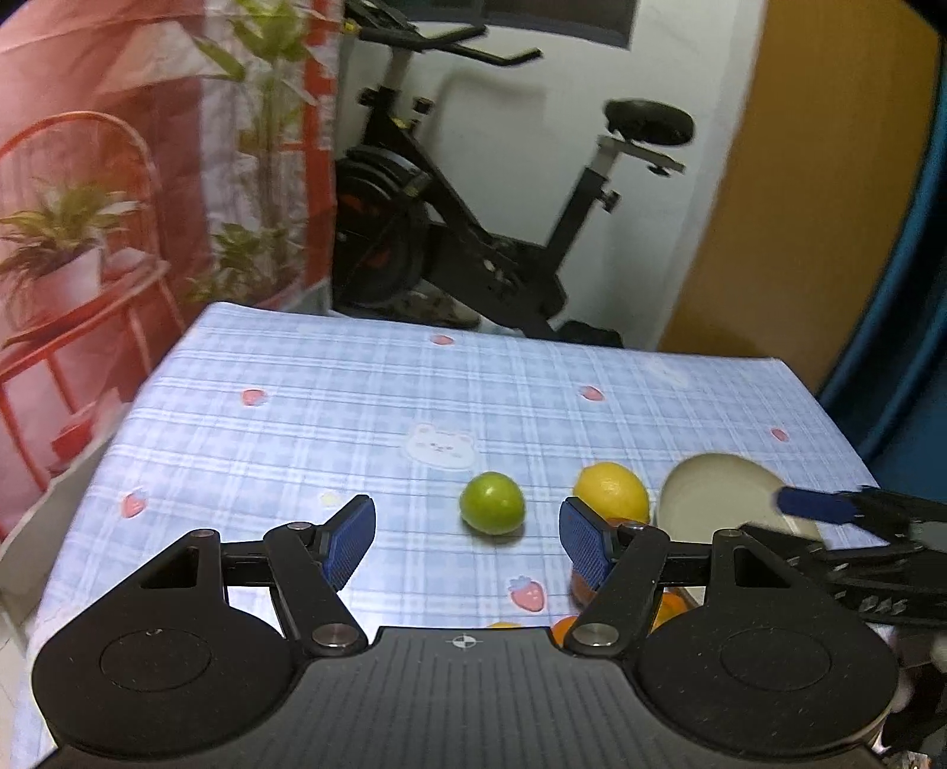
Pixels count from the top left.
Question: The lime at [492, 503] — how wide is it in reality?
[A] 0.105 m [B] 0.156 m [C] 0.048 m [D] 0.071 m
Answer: C

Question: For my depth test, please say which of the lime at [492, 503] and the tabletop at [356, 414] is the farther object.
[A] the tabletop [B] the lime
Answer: A

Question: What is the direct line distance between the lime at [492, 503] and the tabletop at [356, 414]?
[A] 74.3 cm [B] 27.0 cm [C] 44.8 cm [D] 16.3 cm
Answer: D

